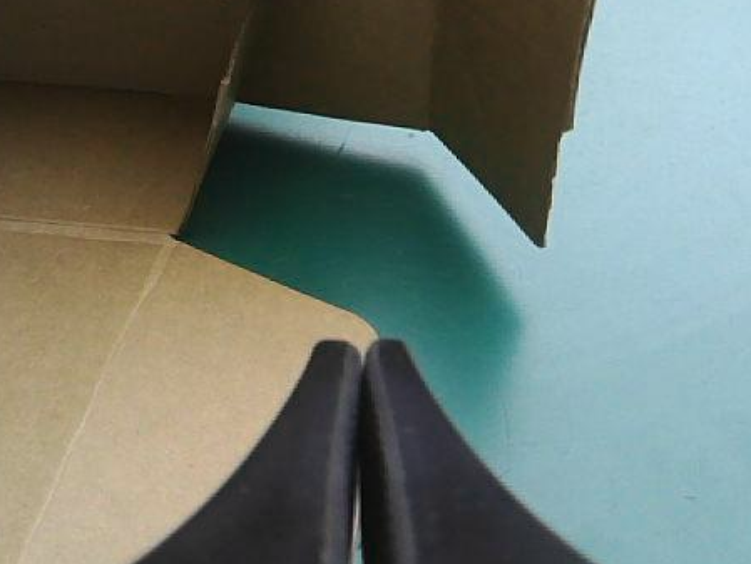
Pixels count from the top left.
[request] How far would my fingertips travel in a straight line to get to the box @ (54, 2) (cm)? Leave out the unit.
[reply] 32.1
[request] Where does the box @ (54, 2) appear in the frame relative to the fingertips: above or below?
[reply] above
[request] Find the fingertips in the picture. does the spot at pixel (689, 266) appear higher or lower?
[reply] higher
